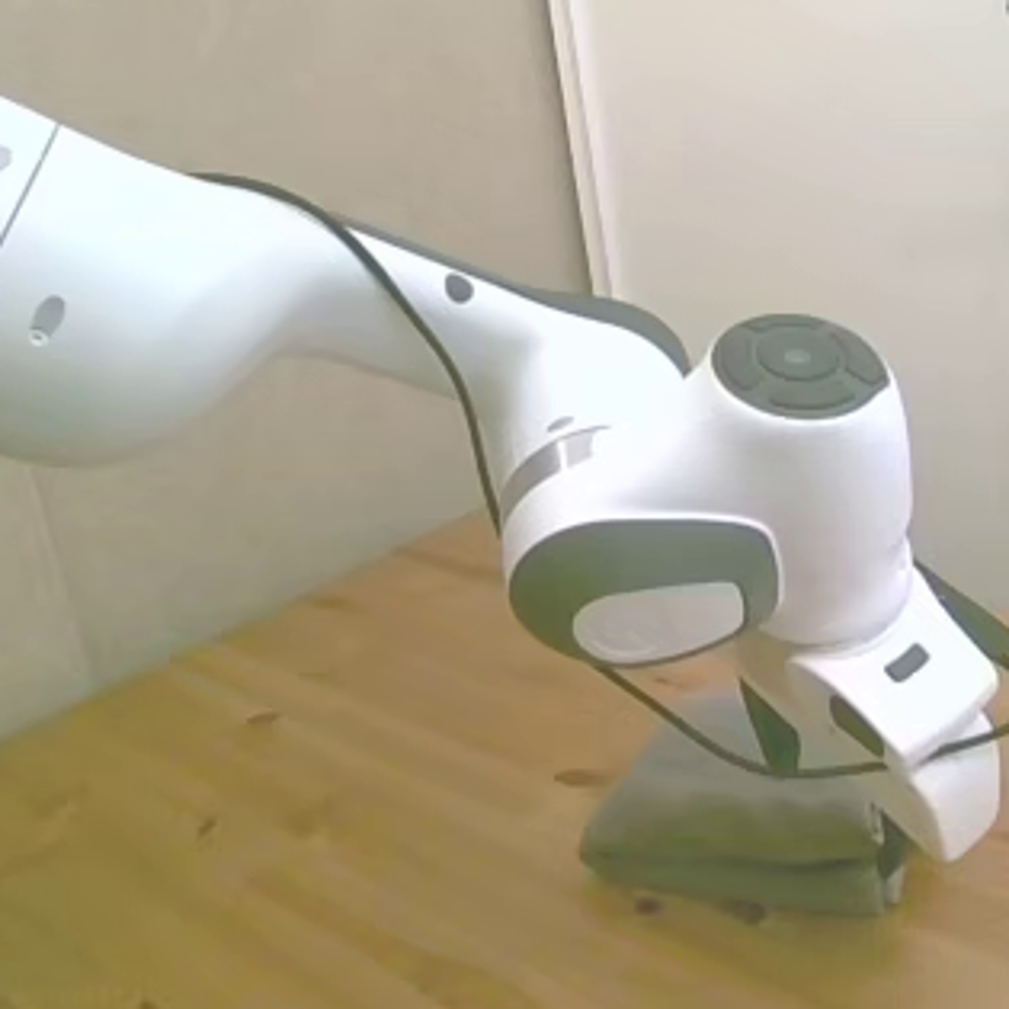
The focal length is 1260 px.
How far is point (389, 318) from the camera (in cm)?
53.4
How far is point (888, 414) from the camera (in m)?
0.49
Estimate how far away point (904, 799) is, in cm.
59.0
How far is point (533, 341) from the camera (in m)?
0.57
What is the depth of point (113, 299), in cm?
38.5
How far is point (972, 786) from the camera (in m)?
0.56
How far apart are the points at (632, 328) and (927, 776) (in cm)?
23.9
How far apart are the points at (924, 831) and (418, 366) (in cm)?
31.8
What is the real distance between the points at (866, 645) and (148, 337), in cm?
32.5
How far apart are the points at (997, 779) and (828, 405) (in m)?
0.22
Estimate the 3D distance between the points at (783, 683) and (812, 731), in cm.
7.8
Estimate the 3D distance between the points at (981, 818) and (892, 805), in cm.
4.5
